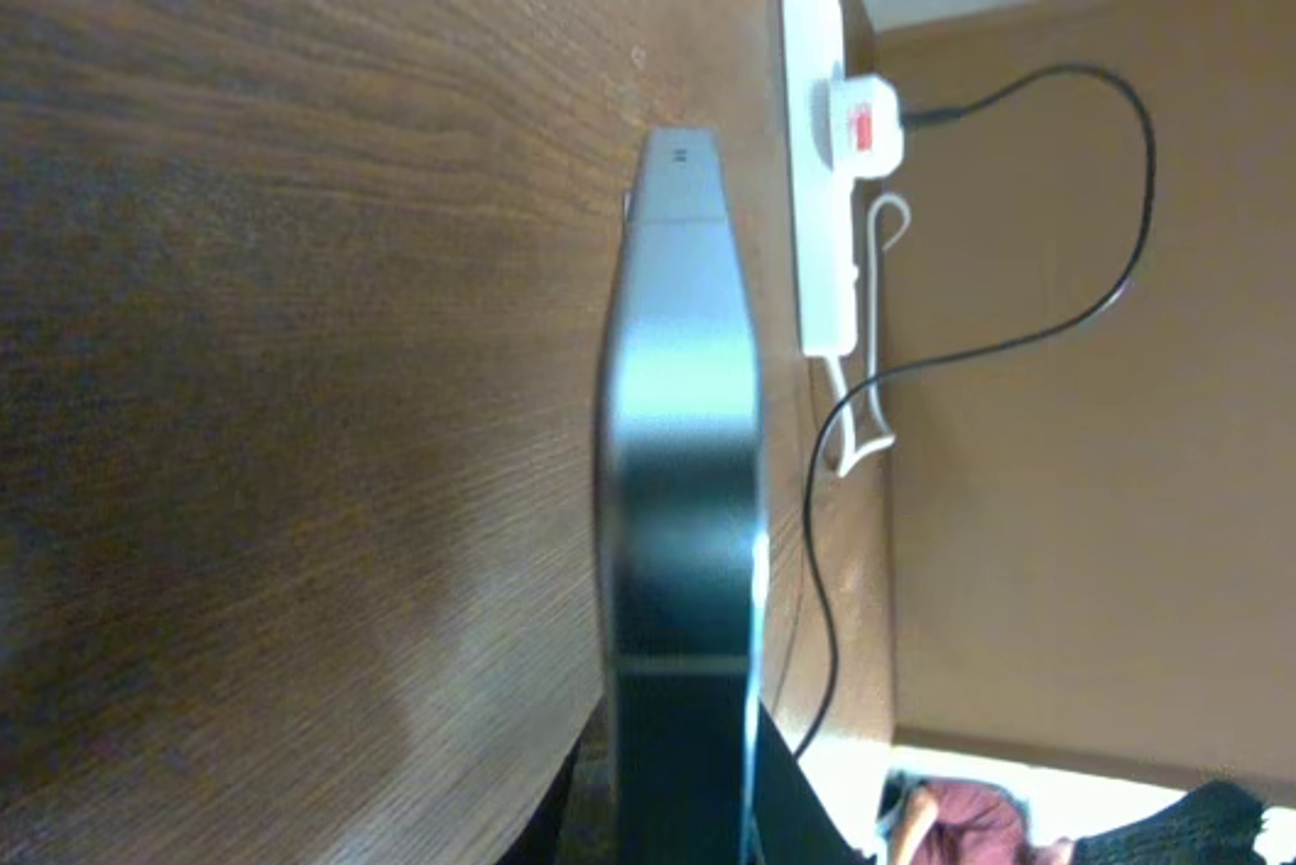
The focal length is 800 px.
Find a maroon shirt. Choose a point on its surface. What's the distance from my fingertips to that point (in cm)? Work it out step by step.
Where the fingertips would meet: pixel (680, 723), depth ≈ 9.5 cm
Maroon shirt: pixel (971, 849), depth ≈ 190.9 cm
Forward = object depth − fingertip depth = 190.9 − 9.5 = 181.4 cm
Right of the fingertips ≈ 68.5 cm
Down from the fingertips ≈ 95.0 cm
Straight-line distance = √(forward² + right² + down²) = √(181.4² + 68.5² + 95.0²) = 215.9 cm
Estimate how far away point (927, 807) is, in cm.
187.9
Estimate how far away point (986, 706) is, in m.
0.916
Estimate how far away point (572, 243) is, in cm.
21.8
